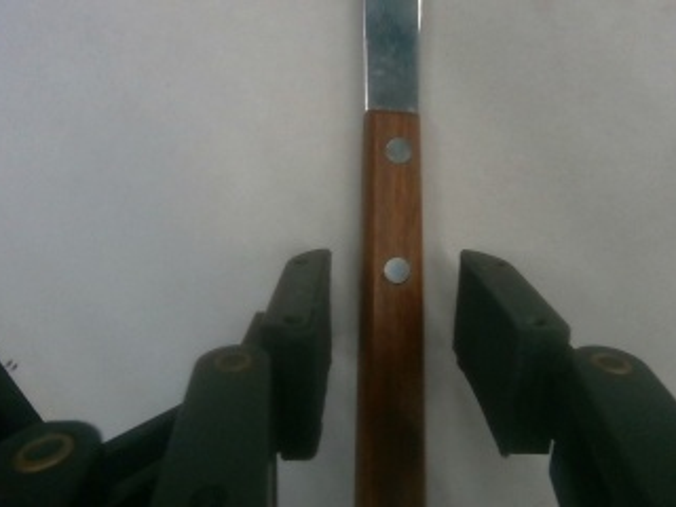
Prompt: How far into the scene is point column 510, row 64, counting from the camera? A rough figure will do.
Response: 0.11 metres

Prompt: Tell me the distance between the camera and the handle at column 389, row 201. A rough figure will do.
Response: 0.09 metres

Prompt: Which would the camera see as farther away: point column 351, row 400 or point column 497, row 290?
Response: point column 351, row 400

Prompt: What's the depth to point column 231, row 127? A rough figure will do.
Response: 0.12 metres

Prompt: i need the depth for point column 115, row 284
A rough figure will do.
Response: 0.12 metres

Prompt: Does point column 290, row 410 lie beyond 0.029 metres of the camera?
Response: yes

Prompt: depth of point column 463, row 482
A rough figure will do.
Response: 0.11 metres

